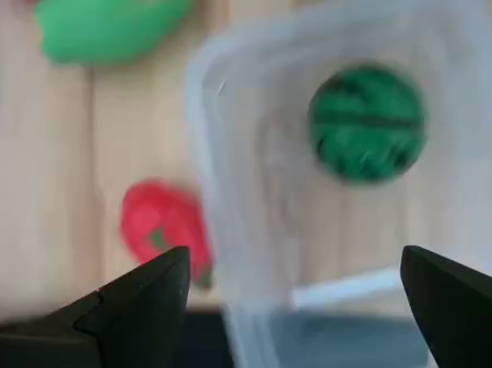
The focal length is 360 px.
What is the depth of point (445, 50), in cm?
21.4
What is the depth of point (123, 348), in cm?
6.5
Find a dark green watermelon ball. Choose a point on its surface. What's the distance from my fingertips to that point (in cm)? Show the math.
Where the fingertips would meet: at (304, 260), depth ≈ 10.9 cm
Dark green watermelon ball: at (366, 107), depth ≈ 16.0 cm
Forward = object depth − fingertip depth = 16.0 − 10.9 = 5.1 cm
Right of the fingertips ≈ 3.3 cm
Down from the fingertips ≈ -6.0 cm
Straight-line distance = √(forward² + right² + down²) = √(5.1² + 3.3² + (-6.0)²) = 8.5 cm
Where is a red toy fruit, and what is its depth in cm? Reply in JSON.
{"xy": [160, 213], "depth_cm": 19.0}
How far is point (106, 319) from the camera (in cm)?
6.1
